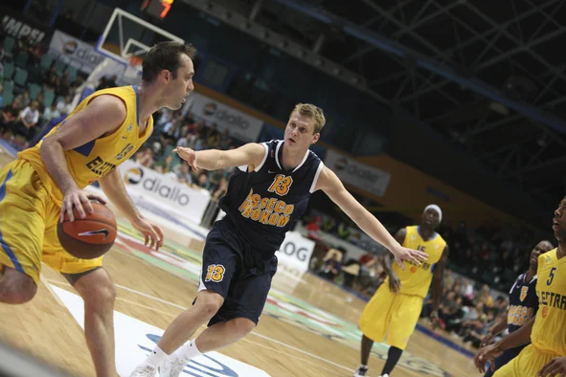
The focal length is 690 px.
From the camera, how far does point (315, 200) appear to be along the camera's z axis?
2873 cm

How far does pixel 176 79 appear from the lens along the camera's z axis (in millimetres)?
3582

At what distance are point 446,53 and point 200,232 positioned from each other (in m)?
10.7

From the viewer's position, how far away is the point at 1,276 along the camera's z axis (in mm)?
2973

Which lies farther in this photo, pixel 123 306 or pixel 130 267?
pixel 130 267

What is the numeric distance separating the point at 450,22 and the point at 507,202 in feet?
30.7

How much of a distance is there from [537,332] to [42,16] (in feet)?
74.0

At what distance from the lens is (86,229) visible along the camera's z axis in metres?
3.08

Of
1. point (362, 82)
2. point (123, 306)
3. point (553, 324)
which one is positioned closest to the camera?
point (553, 324)

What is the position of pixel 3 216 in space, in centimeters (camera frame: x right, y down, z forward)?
(-124, 13, 304)

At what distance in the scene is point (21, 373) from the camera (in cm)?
86

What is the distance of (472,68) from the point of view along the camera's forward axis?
70.8 ft

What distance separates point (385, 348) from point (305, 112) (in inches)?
284

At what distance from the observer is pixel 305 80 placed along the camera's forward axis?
90.1ft

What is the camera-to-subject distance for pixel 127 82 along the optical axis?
803 inches

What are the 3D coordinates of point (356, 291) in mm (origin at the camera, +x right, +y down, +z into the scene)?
(2036, 2842, 18935)

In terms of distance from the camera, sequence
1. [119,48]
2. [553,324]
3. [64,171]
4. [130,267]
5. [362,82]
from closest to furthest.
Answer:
[64,171] → [553,324] → [130,267] → [119,48] → [362,82]

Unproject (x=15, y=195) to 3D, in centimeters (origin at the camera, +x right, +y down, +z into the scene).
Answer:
(-121, 3, 310)

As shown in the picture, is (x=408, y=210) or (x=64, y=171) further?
(x=408, y=210)

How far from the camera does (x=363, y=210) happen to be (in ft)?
15.6

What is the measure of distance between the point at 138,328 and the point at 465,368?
302 inches

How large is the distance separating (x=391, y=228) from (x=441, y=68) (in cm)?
915

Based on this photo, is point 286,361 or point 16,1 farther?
point 16,1
